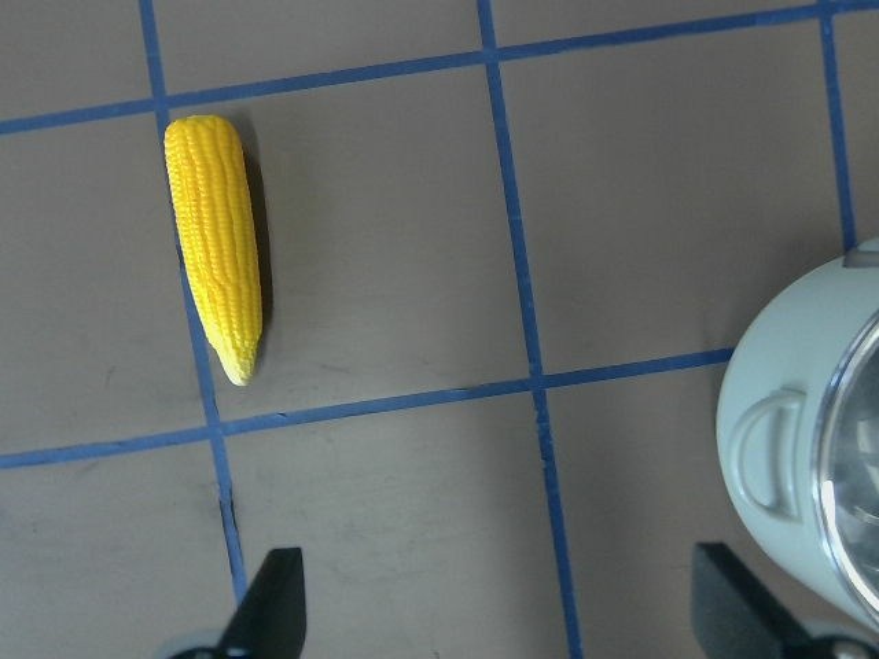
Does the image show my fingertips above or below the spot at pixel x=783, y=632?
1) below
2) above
2) above
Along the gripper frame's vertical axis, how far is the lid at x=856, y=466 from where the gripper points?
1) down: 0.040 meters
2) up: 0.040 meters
1) down: 0.040 meters
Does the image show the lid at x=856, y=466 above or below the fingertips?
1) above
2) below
1) above
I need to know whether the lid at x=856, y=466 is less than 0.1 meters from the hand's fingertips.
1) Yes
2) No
2) No
